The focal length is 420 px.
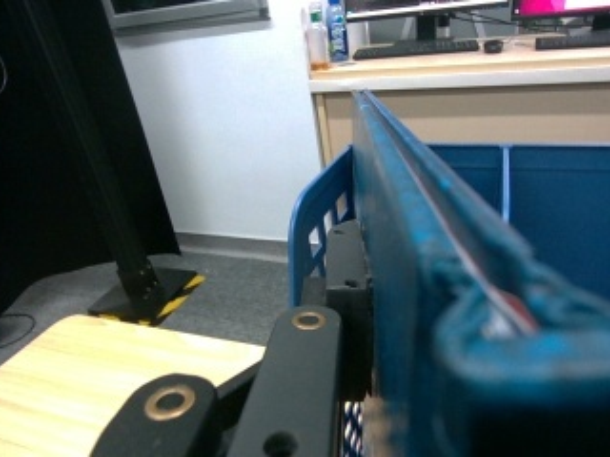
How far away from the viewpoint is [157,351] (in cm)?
51.6

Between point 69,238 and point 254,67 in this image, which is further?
point 69,238

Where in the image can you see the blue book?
(437, 248)

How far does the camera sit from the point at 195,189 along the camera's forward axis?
1.774m

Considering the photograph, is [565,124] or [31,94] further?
[31,94]

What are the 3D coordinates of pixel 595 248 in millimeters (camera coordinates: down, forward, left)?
(11, 205, -154)

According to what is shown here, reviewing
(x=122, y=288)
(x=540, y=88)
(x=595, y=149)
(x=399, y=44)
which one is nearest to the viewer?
(x=595, y=149)

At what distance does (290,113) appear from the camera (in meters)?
1.430

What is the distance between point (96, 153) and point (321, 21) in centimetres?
84.2

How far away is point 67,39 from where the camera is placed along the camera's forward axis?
1.279m

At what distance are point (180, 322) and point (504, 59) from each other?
136.6cm

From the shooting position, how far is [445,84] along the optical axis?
1182 mm

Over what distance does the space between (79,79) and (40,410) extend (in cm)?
115.7

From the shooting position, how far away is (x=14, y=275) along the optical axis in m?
1.562

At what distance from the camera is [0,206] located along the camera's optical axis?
4.750 ft

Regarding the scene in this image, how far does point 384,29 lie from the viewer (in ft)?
5.637

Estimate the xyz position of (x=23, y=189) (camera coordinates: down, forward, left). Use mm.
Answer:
(-131, 1474, 936)

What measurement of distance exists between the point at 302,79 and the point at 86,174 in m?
0.777
